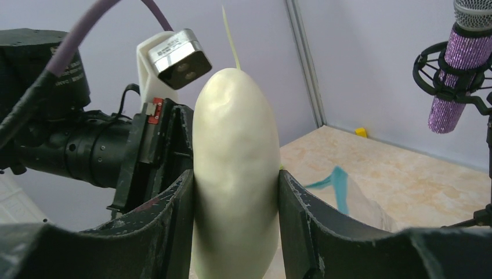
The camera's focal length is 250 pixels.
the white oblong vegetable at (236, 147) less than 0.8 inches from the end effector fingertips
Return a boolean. false
